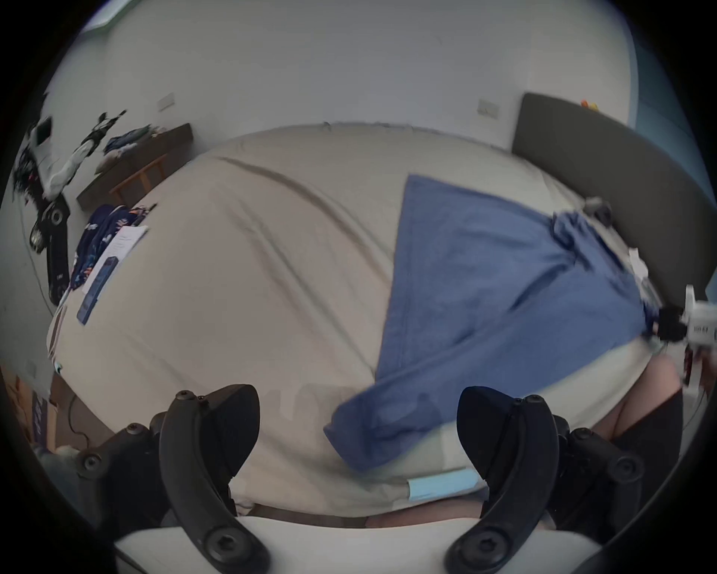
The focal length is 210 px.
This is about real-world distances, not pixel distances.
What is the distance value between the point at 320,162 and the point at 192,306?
0.460 m

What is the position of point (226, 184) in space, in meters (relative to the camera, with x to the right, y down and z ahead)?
(-0.333, -0.259, 0.425)

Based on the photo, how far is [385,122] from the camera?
40.76 inches

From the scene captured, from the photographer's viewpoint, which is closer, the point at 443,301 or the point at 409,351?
the point at 409,351

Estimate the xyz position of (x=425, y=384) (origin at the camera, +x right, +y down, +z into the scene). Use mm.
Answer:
(54, 79, 156)

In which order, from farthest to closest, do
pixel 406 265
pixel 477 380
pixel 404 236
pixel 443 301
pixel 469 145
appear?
pixel 469 145, pixel 404 236, pixel 406 265, pixel 443 301, pixel 477 380

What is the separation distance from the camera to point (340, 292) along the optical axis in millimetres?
212

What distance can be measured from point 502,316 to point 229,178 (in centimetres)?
65.9

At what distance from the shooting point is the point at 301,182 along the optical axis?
15.44 inches

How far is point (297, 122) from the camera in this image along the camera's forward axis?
1.011 metres

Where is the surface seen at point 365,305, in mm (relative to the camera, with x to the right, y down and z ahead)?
(6, 16, 204)

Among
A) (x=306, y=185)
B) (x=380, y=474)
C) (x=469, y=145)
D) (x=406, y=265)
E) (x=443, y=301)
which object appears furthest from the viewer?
(x=469, y=145)

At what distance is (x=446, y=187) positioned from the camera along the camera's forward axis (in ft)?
1.319

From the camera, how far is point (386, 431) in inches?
5.37

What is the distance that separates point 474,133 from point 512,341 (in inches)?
59.89

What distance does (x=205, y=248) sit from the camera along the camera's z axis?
0.854ft

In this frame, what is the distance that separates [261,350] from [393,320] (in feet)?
0.406

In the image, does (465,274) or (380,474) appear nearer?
(380,474)

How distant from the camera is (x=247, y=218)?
305mm

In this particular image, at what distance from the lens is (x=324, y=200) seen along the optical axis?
0.336m

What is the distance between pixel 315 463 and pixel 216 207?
0.443 metres

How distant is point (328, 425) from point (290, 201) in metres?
0.335
